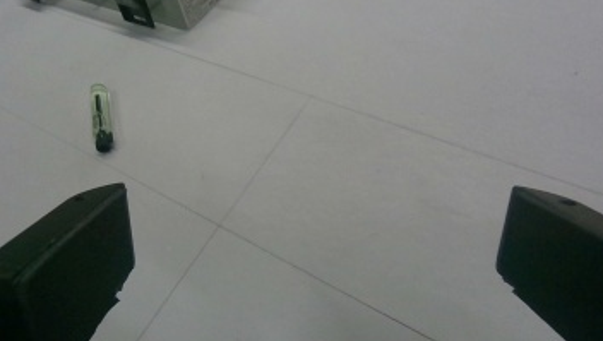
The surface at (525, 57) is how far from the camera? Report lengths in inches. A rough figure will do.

9

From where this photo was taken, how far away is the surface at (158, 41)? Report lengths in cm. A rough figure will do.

26

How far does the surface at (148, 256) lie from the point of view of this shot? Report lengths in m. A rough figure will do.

0.17

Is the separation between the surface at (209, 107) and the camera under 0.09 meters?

no

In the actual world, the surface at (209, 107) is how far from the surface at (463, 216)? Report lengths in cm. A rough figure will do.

15

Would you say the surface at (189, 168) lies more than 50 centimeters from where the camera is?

no

